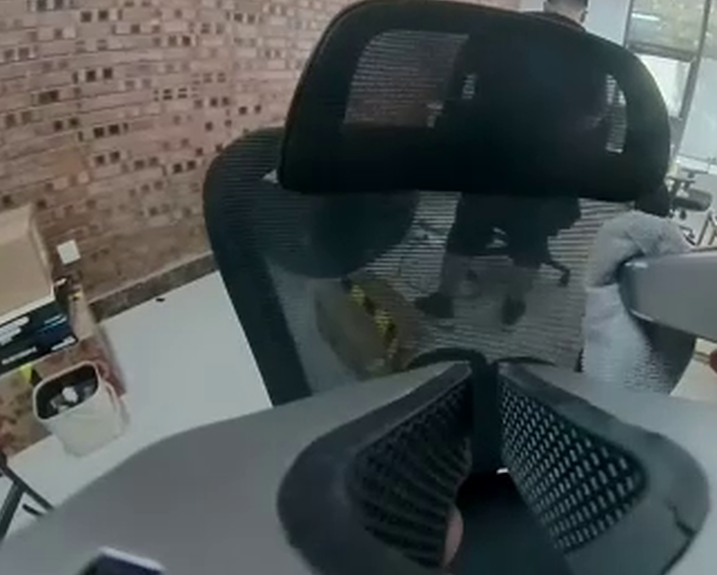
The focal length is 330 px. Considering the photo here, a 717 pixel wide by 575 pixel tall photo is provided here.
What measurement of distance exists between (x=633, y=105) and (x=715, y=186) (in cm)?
321.9

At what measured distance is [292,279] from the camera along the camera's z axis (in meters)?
0.330

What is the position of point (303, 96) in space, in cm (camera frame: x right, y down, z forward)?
(-4.2, -11.8, 20.2)

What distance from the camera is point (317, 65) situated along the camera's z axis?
0.194 metres

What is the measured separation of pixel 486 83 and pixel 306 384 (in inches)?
13.48

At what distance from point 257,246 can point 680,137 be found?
3.600 meters

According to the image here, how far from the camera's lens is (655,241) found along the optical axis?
0.353 ft

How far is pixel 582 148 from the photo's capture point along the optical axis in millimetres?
202

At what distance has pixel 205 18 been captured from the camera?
122.1 centimetres

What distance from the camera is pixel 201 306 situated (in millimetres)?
1654

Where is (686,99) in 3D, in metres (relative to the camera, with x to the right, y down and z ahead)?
(2.890, -1.583, 1.712)

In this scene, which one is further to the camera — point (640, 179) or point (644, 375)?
point (640, 179)

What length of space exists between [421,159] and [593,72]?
0.151 metres

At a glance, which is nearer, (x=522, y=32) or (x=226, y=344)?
(x=522, y=32)

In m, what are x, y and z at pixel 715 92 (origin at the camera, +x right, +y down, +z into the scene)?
(3.110, -1.599, 1.497)

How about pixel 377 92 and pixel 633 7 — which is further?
pixel 633 7

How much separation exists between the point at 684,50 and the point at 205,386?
4129mm

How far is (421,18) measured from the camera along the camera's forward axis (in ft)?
0.584

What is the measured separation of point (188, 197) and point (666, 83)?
12.522 feet

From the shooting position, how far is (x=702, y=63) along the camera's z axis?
1.455 meters

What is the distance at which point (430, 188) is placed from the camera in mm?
243

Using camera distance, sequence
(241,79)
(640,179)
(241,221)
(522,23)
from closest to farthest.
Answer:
1. (522,23)
2. (640,179)
3. (241,221)
4. (241,79)

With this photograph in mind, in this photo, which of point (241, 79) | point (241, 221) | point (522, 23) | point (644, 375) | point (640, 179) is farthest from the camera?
point (241, 79)
